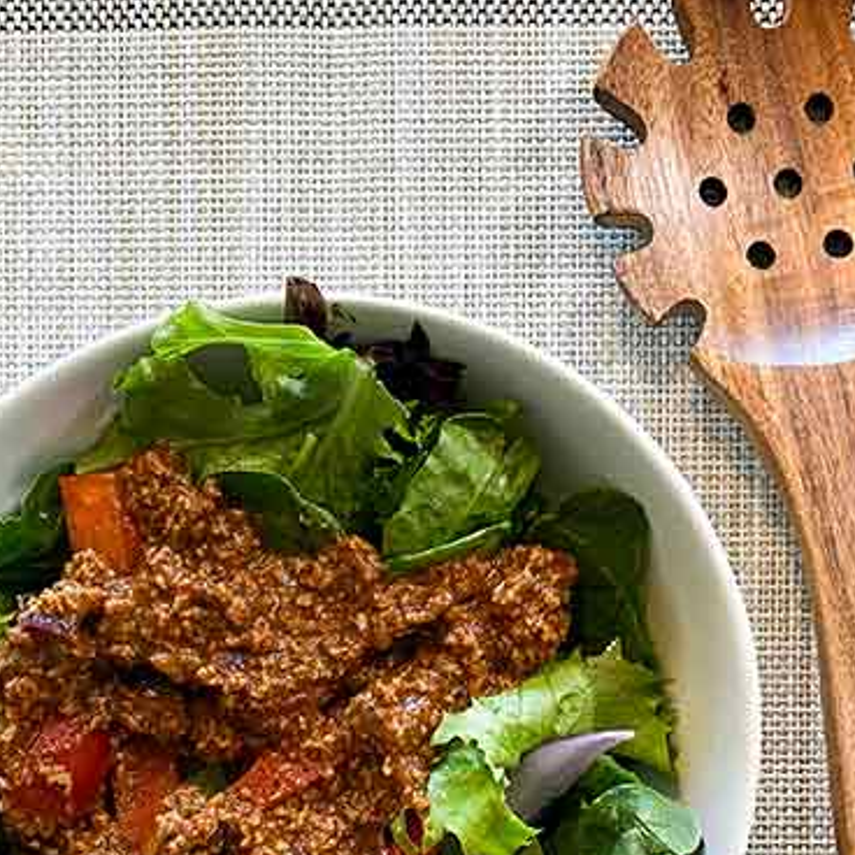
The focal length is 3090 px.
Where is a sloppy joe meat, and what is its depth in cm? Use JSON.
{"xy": [242, 719], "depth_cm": 59.3}
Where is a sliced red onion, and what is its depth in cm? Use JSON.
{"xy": [535, 802], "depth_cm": 59.3}
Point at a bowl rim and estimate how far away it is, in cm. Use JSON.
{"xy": [54, 375], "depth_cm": 58.5}
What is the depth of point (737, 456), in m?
0.65
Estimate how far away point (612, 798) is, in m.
0.59
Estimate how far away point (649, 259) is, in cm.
62.7
